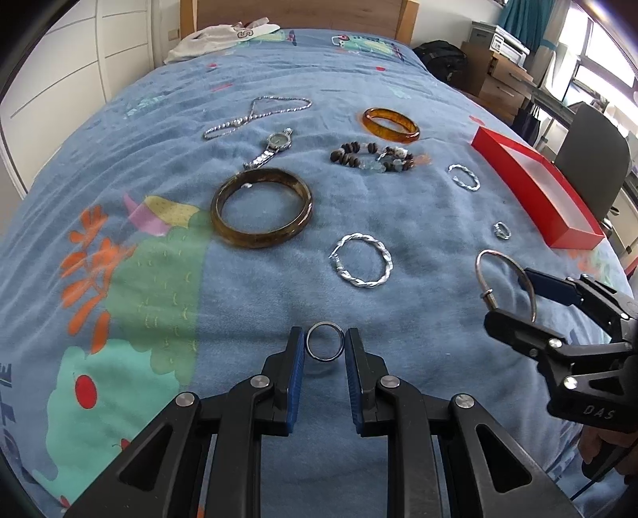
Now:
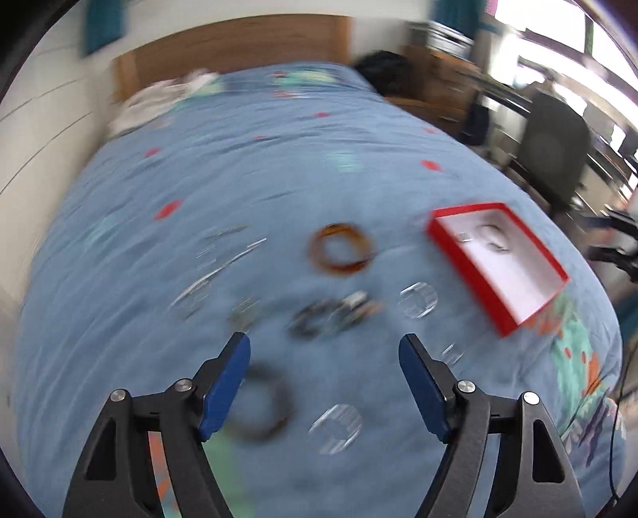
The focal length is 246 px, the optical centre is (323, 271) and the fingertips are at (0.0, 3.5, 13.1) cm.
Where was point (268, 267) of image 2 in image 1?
[315, 118]
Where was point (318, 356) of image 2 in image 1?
[356, 180]
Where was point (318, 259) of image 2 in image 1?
[364, 123]
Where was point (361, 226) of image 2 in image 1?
[410, 118]
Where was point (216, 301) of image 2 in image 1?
[254, 130]
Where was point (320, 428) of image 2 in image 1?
[346, 248]
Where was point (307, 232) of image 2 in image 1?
[357, 108]
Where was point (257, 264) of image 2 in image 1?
[304, 116]
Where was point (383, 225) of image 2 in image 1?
[431, 127]
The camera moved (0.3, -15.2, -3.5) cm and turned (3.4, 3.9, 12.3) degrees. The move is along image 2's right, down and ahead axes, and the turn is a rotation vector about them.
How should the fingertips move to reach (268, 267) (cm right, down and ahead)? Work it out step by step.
Same point in image 1: (315, 118)
Lens distortion: too large to triangulate
Depth ≈ 29.2 cm
Right of the camera = (x - centre x) · depth / focal length = (268 - 323) · 29.2 / 246 = -6.5 cm
Down from the camera = (y - centre y) · depth / focal length = (267 - 271) · 29.2 / 246 = -0.5 cm
Offset = (right, down, depth) - fingertips = (-6.5, -0.5, 29.2) - (0.0, 3.5, 13.1) = (-6.5, -4.0, 16.1) cm
Is that point where the fingertips would close? no
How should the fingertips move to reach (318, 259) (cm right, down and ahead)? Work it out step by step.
Same point in image 1: (364, 123)
Lens distortion: too large to triangulate
Depth ≈ 30.2 cm
Right of the camera = (x - centre x) · depth / focal length = (318 - 323) · 30.2 / 246 = -0.6 cm
Down from the camera = (y - centre y) · depth / focal length = (259 - 271) · 30.2 / 246 = -1.5 cm
Offset = (right, down, depth) - fingertips = (-0.6, -1.5, 30.2) - (0.0, 3.5, 13.1) = (-0.6, -5.0, 17.1) cm
Is that point where the fingertips would close? no
